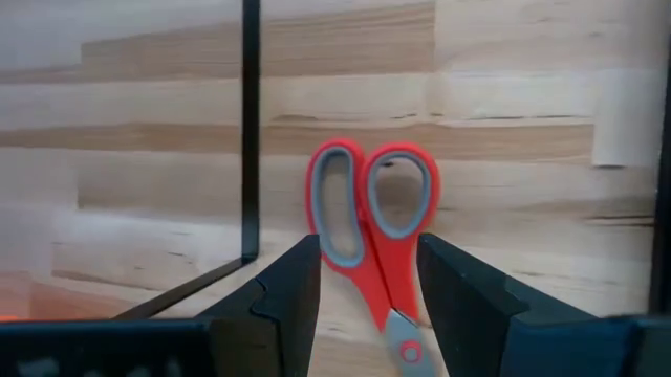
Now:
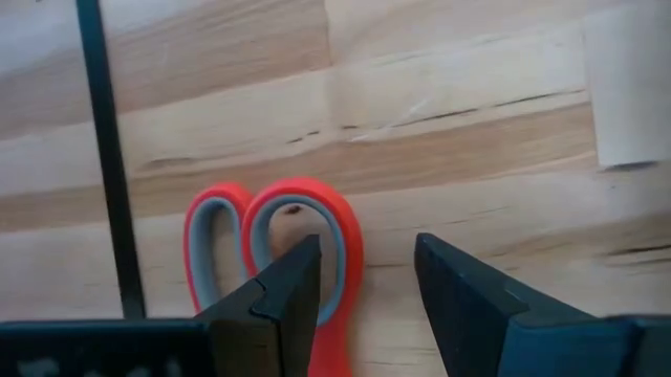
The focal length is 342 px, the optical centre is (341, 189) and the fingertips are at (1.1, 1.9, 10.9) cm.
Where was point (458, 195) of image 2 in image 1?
[501, 170]
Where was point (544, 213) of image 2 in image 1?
[553, 188]
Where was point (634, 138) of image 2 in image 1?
[616, 150]
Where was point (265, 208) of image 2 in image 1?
[376, 159]
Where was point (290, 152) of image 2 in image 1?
[393, 125]
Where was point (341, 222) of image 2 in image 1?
[432, 176]
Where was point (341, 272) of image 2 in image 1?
[422, 208]
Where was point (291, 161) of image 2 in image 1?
[394, 131]
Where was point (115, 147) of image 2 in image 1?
[256, 100]
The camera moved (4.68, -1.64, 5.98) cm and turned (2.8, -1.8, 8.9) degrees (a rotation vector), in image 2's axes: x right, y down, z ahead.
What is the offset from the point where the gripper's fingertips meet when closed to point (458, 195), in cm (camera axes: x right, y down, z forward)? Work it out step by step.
In image 1: (501, 170)
Lens distortion: small
Without the rotation = (501, 170) rotated by (-2.8, 1.8, -8.9) degrees = (510, 161)
Shift in x = 510 − 458 = 52 px
Pixels from centre = 510 − 341 = 169 px
Depth = (focal length × move right − pixels from centre × move ahead) ÷ shift = (342 × 4.68 − 169 × 5.98) ÷ 52 = (1600.56 − 1010.62) ÷ 52 = 589.94 ÷ 52 = 11.3 cm
Right of the camera = (x − centre x) × depth ÷ focal length = (458 − 341) × 11.3 ÷ 342 = 3.9 cm
Down from the camera = (y − centre y) × depth ÷ focal length = (195 − 189) × 11.3 ÷ 342 = 0.2 cm
Offset = (right, down, depth) − fingertips = (3.9, 0.2, 11.3) − (1.1, 1.9, 10.9) = (2.8, -1.7, 0.4) cm
Between the fingers? maybe
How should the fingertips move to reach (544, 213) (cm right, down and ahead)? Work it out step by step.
In image 1: (553, 188)
Lens distortion: small
Without the rotation = (553, 188) rotated by (-2.8, 1.8, -8.9) degrees = (566, 171)
Shift in y = 171 − 213 = -42 px
Pixels from centre = 171 − 189 = -18 px
Depth = (focal length × move down − pixels from centre × move ahead) ÷ shift = (342 × (-1.64) − (-18) × 5.98) ÷ (-42) = (-560.88 − (-107.64)) ÷ (-42) = -453.24 ÷ (-42) = 10.8 cm
Right of the camera = (x − centre x) × depth ÷ focal length = (544 − 341) × 10.8 ÷ 342 = 6.4 cm
Down from the camera = (y − centre y) × depth ÷ focal length = (213 − 189) × 10.8 ÷ 342 = 0.8 cm
Offset = (right, down, depth) − fingertips = (6.4, 0.8, 10.8) − (1.1, 1.9, 10.9) = (5.3, -1.1, -0.1) cm
Between the fingers? no
